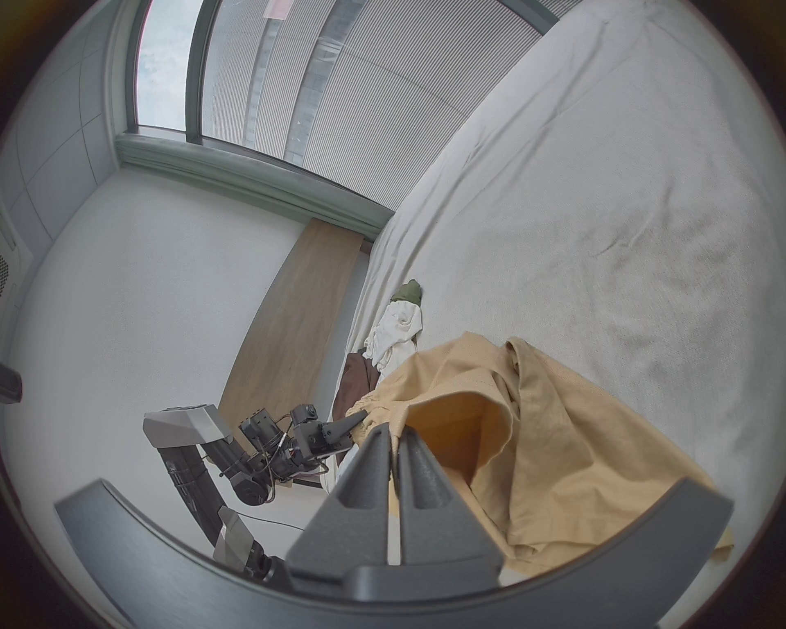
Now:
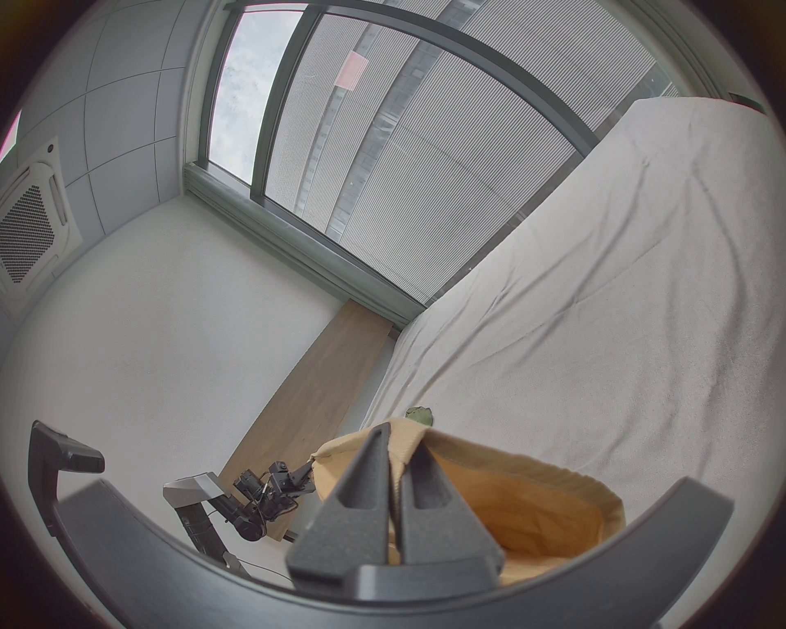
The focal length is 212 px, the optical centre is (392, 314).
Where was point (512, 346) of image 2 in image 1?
[498, 177]
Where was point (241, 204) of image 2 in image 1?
[179, 150]
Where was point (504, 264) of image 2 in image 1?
[473, 130]
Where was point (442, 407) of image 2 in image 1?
[429, 272]
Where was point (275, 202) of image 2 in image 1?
[217, 139]
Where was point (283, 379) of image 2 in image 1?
[256, 312]
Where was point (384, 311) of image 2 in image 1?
[352, 223]
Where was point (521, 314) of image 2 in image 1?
[500, 150]
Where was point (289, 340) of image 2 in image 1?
[255, 272]
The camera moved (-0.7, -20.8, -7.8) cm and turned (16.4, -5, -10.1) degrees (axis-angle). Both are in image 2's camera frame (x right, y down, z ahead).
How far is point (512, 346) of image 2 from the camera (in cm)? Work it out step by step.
In image 1: (498, 177)
Lens distortion: too large to triangulate
Depth by eye: about 48.0 cm
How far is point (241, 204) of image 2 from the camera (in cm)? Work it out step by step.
In image 1: (179, 150)
Lens distortion: too large to triangulate
Depth by eye: about 128.7 cm
